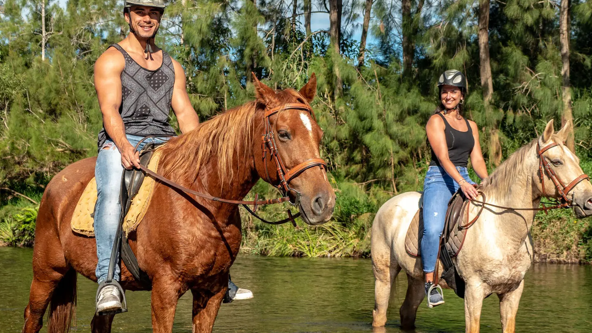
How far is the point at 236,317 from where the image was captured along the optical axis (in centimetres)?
924

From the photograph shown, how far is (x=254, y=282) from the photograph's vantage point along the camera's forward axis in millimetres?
13096

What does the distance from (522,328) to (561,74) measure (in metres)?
10.7

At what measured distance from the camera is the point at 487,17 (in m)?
17.5

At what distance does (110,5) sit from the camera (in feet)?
113

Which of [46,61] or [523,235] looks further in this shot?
[46,61]

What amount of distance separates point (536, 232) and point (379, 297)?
9.95 meters

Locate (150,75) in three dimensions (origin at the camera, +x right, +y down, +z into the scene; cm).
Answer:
(-98, -61, 500)

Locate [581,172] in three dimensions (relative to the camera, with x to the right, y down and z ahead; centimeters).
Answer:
(247, 5, 644)

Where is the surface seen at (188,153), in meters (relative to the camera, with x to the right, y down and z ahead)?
(-0.68, -0.08, 4.71)

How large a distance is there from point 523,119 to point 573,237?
288 cm

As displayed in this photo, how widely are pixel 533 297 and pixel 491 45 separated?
9.86 metres

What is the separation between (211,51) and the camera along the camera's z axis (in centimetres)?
2009

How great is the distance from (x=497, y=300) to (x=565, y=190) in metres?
5.32

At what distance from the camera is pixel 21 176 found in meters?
22.6

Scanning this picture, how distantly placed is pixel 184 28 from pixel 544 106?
30.1 ft

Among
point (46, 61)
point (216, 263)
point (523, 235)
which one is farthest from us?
point (46, 61)

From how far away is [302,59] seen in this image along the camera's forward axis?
1927 centimetres

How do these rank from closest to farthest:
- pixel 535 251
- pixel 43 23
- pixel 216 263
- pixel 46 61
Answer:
pixel 216 263
pixel 535 251
pixel 46 61
pixel 43 23

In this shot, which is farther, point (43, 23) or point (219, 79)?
point (43, 23)

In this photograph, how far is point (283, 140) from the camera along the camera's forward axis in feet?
13.5

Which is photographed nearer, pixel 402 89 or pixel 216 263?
pixel 216 263

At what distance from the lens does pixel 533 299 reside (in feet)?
35.7
